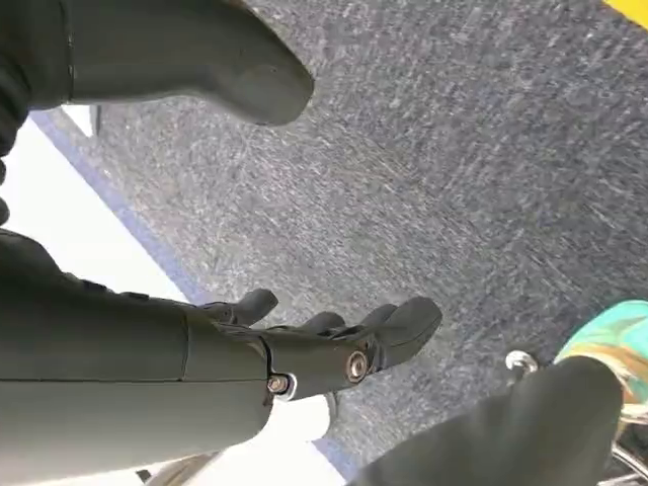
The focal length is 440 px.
**Need the farther of pixel (574, 160) and pixel (255, 242) from the camera.
A) pixel (255, 242)
B) pixel (574, 160)**
A

**Need the farther of pixel (142, 117) and pixel (336, 132) from the camera.
A) pixel (336, 132)
B) pixel (142, 117)**
B

**Need the farther of pixel (408, 161) and pixel (70, 258) from the camera.
A) pixel (408, 161)
B) pixel (70, 258)**
B

**Roughly how far is pixel (574, 160) from pixel (70, 258) in the actual scene?
A) 0.64 m
B) 1.31 m
C) 2.65 m
D) 0.32 m**
B

**Compute the depth of pixel (196, 162) in camera coordinates.
A) 0.70 m
B) 1.01 m**
B

**how far is it pixel (255, 242) to pixel (196, 162)
A) 0.72 m
B) 0.13 m
C) 0.41 m
D) 0.23 m**
D

